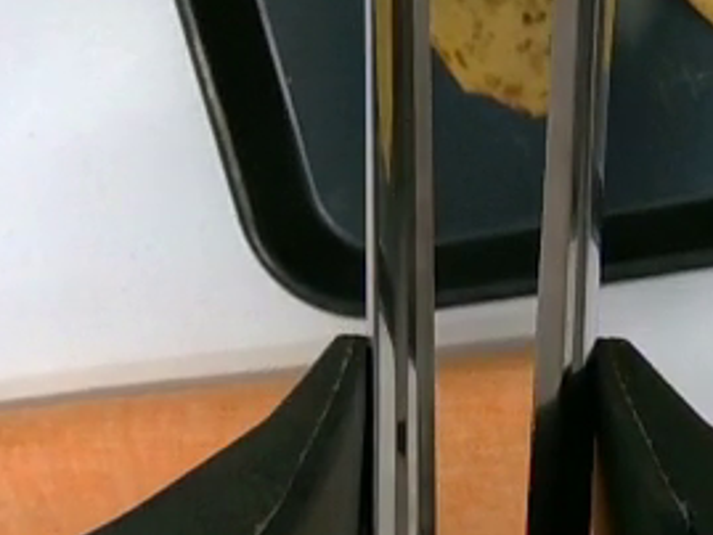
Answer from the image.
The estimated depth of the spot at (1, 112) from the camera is 38 cm.
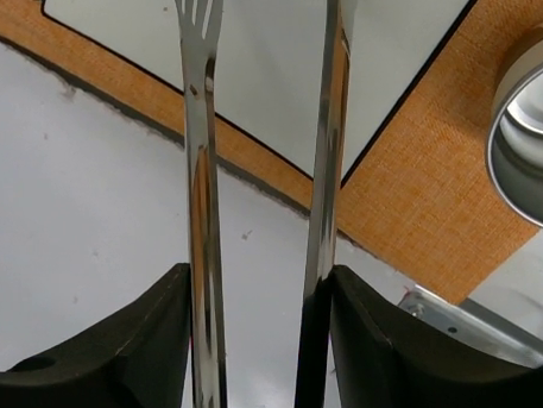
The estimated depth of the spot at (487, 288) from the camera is 32 cm.
